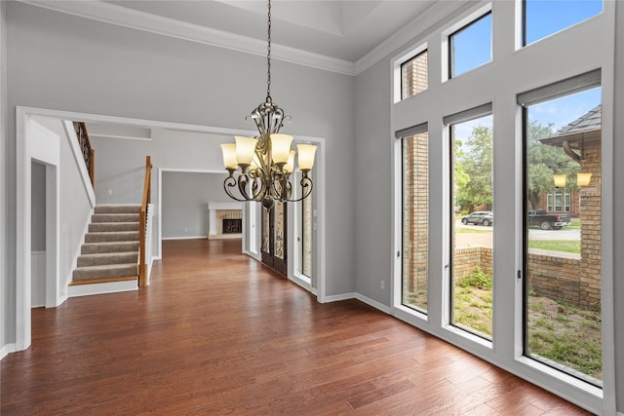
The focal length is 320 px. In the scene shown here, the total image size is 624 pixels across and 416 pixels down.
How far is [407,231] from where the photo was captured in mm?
4031

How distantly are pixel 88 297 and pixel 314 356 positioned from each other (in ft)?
13.3

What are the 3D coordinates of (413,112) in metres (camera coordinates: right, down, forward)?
(1.19, -1.11, 3.68)

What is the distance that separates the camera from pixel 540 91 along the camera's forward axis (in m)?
2.49

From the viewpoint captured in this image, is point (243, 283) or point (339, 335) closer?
point (339, 335)

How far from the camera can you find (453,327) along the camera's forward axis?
3332mm

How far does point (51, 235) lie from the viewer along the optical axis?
4410 mm

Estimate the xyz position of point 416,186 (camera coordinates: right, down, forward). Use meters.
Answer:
(1.28, -0.26, 3.86)

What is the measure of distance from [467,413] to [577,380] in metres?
0.92

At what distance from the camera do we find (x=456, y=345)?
10.4ft

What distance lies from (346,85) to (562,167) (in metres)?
3.07

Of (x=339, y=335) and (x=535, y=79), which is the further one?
(x=339, y=335)

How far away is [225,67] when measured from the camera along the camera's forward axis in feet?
12.8

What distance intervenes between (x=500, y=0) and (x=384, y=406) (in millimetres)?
3423

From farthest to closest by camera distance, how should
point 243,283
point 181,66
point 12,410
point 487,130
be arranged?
point 243,283
point 181,66
point 487,130
point 12,410

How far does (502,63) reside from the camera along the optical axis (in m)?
2.73

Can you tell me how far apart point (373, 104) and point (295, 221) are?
104 inches

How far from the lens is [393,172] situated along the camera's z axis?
13.2 ft

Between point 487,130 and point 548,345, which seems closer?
point 548,345

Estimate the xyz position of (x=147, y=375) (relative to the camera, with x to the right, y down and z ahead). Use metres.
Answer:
(-1.38, 1.41, 2.66)

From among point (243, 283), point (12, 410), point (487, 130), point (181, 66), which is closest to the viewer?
point (12, 410)

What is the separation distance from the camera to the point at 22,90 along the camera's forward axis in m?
3.06

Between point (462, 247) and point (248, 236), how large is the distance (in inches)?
264
